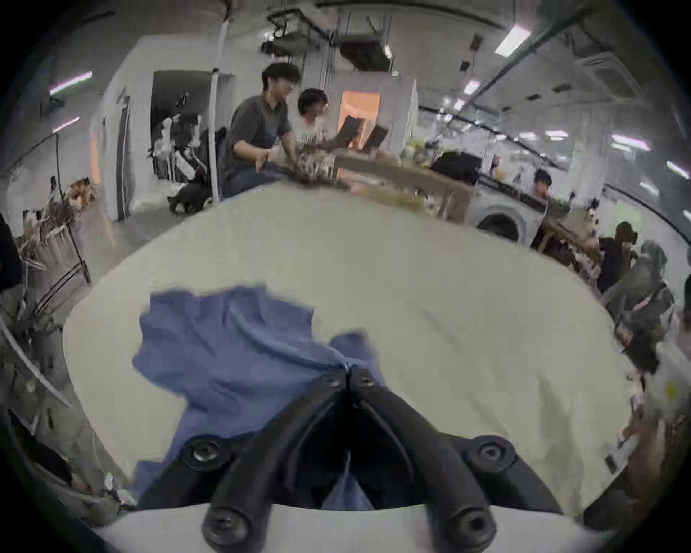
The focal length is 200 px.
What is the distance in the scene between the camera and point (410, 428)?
60mm

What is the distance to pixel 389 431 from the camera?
0.061m
